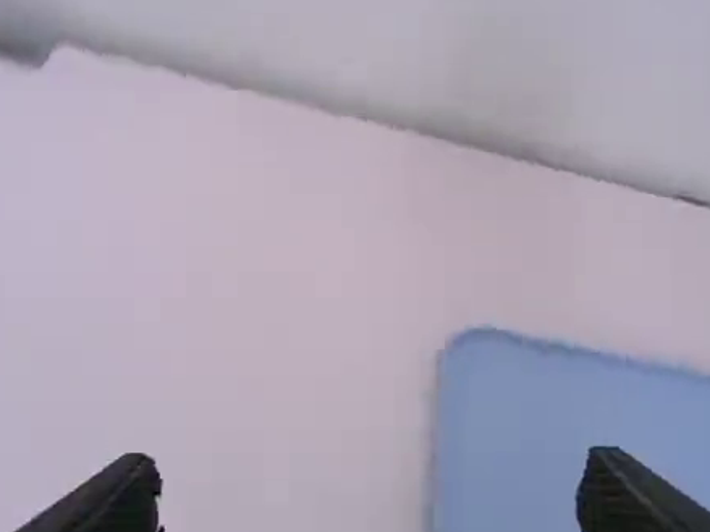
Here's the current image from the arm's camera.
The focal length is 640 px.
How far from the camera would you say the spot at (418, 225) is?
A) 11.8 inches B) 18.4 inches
B
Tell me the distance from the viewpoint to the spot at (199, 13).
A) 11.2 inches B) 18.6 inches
B
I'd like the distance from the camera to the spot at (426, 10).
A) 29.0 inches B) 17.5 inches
B
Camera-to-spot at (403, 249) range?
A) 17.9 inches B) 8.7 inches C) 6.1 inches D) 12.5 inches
A
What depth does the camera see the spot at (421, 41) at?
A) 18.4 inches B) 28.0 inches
A
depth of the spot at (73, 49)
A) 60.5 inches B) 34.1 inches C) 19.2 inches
C
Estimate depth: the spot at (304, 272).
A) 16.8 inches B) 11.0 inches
A
